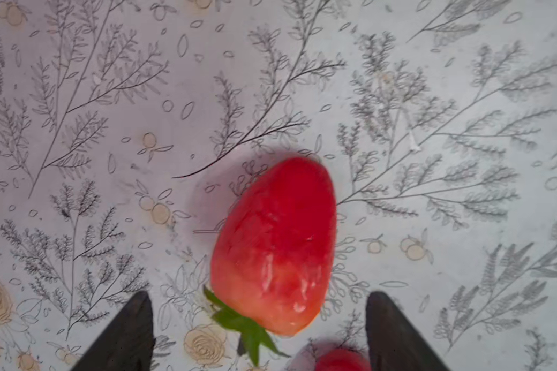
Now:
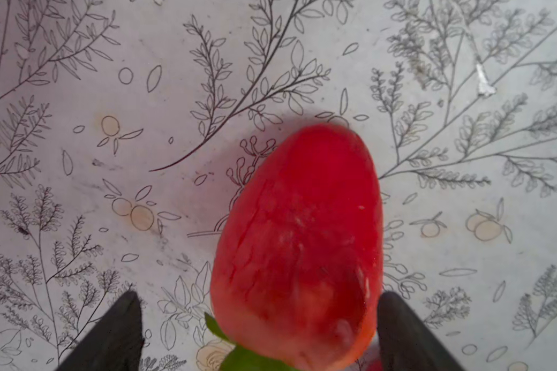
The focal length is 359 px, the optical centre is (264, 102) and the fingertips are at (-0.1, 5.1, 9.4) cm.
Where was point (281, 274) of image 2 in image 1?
[261, 253]
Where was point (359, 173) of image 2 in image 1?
[324, 195]
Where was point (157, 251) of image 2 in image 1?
[168, 243]
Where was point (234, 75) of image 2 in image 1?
[244, 115]
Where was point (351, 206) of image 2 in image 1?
[316, 216]
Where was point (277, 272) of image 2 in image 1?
[259, 251]
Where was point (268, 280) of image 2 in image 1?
[252, 257]
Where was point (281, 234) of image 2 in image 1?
[264, 227]
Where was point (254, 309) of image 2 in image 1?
[240, 278]
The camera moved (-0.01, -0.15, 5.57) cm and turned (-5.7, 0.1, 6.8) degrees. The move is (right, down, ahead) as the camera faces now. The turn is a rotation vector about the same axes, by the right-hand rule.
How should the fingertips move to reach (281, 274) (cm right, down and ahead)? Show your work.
Match in image 1: (261, 253)
Lens distortion: small
Without the rotation = (261, 253) rotated by (5.7, -0.1, -6.8) degrees = (276, 212)
Disparity in y = 212 − 274 = -62 px
Pixels from centre = 212 − 102 = 110 px
Depth = (focal length × move down − pixels from centre × move ahead) / disparity = (359 × (-0.15) − 110 × 5.57) / (-62) = (-53.85 − 612.7) / (-62) = -666.55 / (-62) = 10.8 cm
Right of the camera ≈ 0.5 cm
Down from the camera ≈ 4.8 cm
Offset = (right, down, depth) − fingertips = (0.5, 4.8, 10.8) − (-0.1, 5.1, 9.4) = (0.6, -0.3, 1.4) cm
If I closed now, would that point be between the fingertips? maybe
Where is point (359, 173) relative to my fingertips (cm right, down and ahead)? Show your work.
Match in image 1: (324, 195)
Lens distortion: small
Without the rotation = (324, 195) rotated by (5.7, -0.1, -6.8) degrees = (330, 150)
Disparity in x = 330 − 359 = -29 px
Pixels from centre = 330 − 264 = 66 px
Depth = (focal length × move right − pixels from centre × move ahead) / disparity = (359 × (-0.01) − 66 × 5.57) / (-29) = (-3.59 − 367.62) / (-29) = -371.21 / (-29) = 12.8 cm
Right of the camera = (x − centre x) × depth / focal length = (359 − 264) × 12.8 / 359 = 3.4 cm
Down from the camera = (y − centre y) × depth / focal length = (173 − 102) × 12.8 / 359 = 2.5 cm
Offset = (right, down, depth) − fingertips = (3.4, 2.5, 12.8) − (-0.1, 5.1, 9.4) = (3.5, -2.6, 3.4) cm
If I closed now, would that point be between the fingertips? no
